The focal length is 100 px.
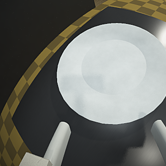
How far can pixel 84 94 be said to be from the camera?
170 millimetres

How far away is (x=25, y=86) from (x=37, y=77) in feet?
0.162

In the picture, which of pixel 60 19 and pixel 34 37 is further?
pixel 60 19

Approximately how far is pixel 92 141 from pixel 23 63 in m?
0.582

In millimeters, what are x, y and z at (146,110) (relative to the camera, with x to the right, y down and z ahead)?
(90, 40, 118)

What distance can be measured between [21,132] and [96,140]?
0.625ft

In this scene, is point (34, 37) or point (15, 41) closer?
point (15, 41)

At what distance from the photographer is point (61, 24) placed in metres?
0.564

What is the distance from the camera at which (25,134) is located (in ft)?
0.638

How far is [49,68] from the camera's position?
24.1cm

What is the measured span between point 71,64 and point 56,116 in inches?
4.23

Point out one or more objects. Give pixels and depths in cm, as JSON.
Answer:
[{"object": "plate", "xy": [114, 73], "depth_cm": 17.3}]

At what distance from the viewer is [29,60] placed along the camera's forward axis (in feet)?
1.819

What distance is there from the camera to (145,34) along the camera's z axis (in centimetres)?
17.0

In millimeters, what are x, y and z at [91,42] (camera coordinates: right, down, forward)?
(18, -94, 218)

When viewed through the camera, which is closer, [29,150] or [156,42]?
[156,42]

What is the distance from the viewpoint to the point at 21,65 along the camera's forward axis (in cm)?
53.1

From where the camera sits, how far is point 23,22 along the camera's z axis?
0.398 metres
